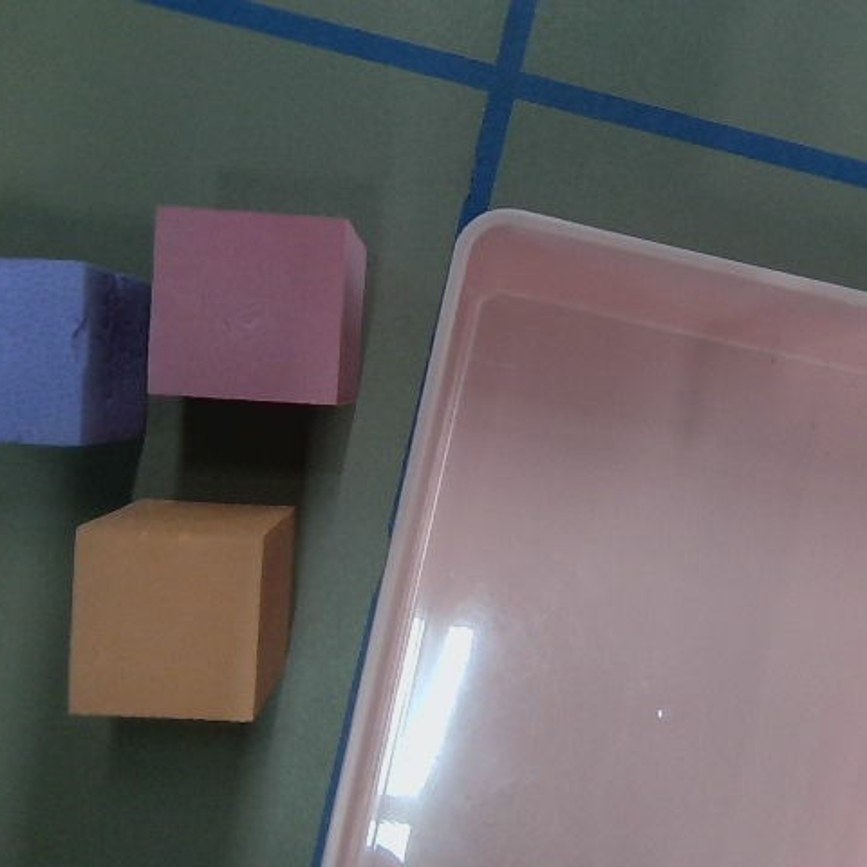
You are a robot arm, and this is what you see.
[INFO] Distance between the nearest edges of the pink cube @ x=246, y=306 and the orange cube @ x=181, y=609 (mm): 43mm
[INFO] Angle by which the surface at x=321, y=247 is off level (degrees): 4 degrees
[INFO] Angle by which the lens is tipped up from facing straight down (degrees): 4 degrees
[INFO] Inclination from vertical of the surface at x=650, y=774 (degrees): 90 degrees
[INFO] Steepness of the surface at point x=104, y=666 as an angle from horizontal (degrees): 2 degrees
